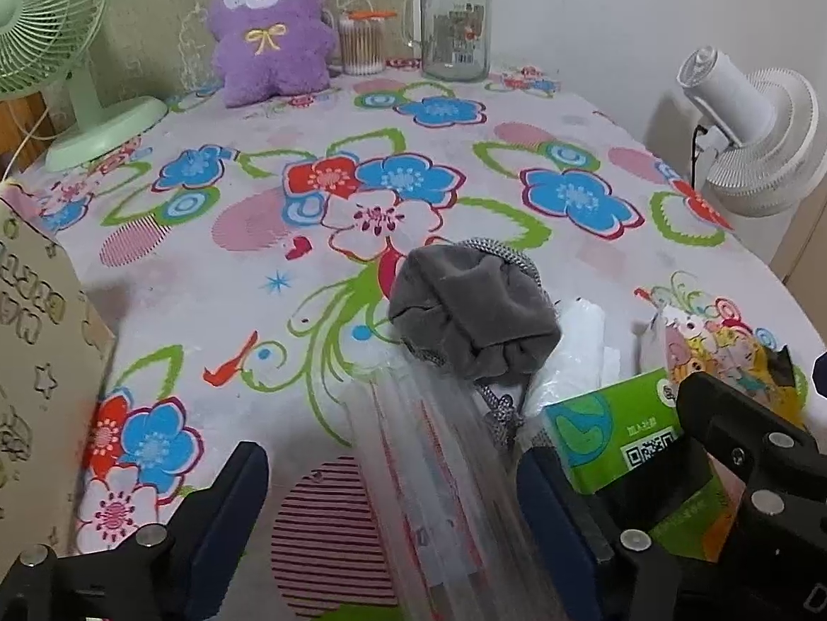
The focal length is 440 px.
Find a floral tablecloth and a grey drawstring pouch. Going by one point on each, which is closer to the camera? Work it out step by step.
Floral tablecloth: at (216, 336), depth ≈ 18.4 cm
Grey drawstring pouch: at (472, 311), depth ≈ 14.3 cm
Depths: 14.3 < 18.4
Answer: grey drawstring pouch
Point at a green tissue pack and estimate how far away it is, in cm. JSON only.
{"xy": [632, 443], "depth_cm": 10.6}
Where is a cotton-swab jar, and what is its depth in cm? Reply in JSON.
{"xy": [361, 42], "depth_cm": 42.6}
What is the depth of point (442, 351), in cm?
15.0
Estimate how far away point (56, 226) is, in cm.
27.7
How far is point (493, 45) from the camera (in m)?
0.507
